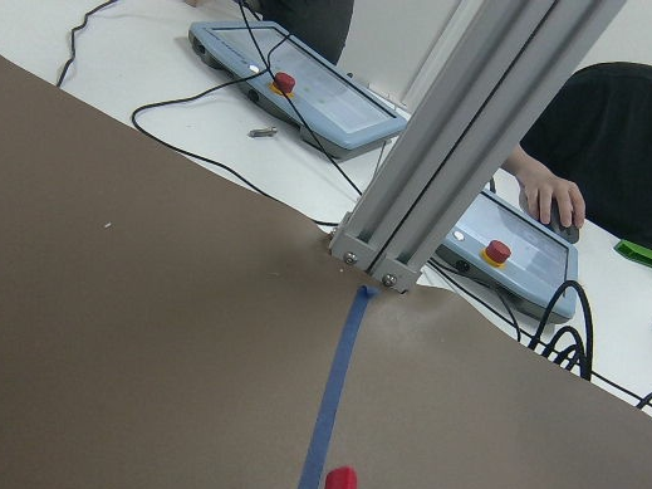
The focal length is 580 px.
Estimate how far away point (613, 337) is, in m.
0.820
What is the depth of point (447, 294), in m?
0.457
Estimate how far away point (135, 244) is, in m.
0.348
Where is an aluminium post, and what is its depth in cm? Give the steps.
Location: (452, 165)
Endpoints: (428, 89), (511, 151)
Size in the image = √((511 − 428)² + (151 − 89)²) = 104 px
True size ≈ 6.3 cm
Distance = focal length × true size / size in the image = 580 × 6.3 / 104 = 35.1 cm
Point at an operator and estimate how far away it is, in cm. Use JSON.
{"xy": [635, 126], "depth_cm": 114.2}
